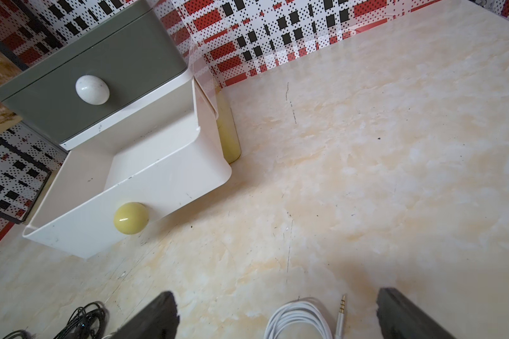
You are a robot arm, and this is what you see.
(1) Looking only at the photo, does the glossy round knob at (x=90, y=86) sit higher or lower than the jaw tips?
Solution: higher
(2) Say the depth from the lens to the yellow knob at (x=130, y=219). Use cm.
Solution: 20.0
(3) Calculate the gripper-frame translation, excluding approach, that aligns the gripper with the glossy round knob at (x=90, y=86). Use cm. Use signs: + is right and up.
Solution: (-20.4, 7.3)
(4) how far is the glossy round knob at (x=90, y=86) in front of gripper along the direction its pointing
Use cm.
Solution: 18.8
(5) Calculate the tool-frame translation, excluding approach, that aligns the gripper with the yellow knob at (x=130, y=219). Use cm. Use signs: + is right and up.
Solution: (-13.7, -2.8)
